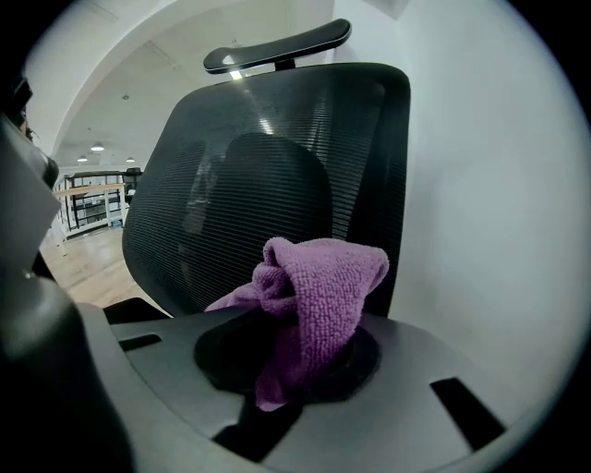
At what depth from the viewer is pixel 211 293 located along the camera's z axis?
13.4cm

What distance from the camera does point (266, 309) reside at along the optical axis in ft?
0.251

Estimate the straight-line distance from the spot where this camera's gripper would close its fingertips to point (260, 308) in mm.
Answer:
32

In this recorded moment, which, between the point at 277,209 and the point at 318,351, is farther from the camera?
the point at 277,209

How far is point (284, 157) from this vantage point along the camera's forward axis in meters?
0.140

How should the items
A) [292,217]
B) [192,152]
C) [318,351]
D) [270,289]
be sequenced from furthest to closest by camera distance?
[192,152] > [292,217] > [270,289] > [318,351]

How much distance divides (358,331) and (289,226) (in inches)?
3.83

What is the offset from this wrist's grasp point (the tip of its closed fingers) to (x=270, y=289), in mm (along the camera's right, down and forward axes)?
(-6, -18, -25)

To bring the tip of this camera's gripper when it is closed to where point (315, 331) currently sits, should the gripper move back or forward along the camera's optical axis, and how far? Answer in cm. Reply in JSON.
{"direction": "back", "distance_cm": 4.6}

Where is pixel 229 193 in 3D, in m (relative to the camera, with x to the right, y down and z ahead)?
(-0.071, -0.045, 0.146)

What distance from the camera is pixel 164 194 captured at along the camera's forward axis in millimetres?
169

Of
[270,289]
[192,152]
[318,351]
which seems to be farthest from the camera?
[192,152]

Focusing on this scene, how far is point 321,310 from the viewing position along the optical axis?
0.202 ft

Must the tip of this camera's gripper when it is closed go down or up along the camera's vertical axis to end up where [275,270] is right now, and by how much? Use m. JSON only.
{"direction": "up", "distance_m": 0.030}

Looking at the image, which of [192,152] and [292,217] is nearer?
[292,217]

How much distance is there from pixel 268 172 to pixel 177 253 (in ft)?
0.504

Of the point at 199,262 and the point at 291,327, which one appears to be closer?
the point at 291,327

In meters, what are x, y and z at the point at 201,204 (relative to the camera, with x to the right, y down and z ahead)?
(-0.111, -0.035, 0.152)

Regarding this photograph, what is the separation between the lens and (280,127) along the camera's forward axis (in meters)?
0.149

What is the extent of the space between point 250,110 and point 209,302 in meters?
0.274

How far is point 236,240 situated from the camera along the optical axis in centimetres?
13.6

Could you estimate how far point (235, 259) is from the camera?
13.4cm

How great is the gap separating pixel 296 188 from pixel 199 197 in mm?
125

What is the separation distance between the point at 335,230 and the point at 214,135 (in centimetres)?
22.4

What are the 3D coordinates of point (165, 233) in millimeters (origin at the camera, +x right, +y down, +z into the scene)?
(-180, 0, 158)

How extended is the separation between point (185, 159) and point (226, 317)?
0.790 feet

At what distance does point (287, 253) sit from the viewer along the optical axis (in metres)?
0.080
